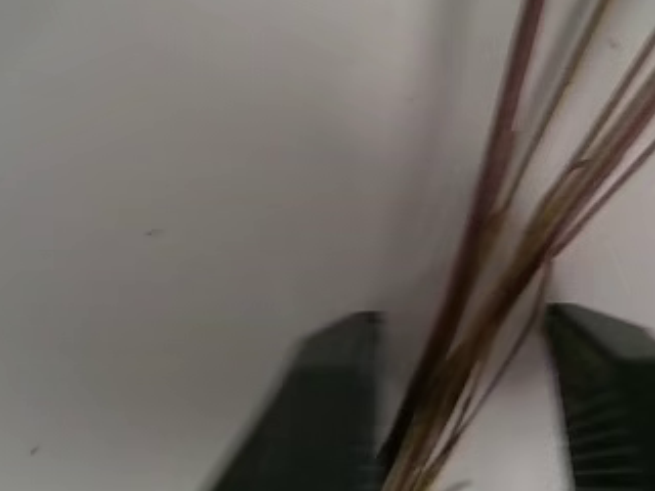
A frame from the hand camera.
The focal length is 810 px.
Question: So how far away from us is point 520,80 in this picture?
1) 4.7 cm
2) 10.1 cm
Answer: 2

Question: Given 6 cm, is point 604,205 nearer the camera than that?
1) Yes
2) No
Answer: 2

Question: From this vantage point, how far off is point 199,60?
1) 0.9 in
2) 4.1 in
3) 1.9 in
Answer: 2

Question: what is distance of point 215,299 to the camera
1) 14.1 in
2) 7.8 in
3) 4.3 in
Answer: 3

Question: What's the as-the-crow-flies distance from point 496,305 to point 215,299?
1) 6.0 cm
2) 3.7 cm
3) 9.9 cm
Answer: 2

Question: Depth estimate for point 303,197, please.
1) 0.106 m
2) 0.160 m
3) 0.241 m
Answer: 1

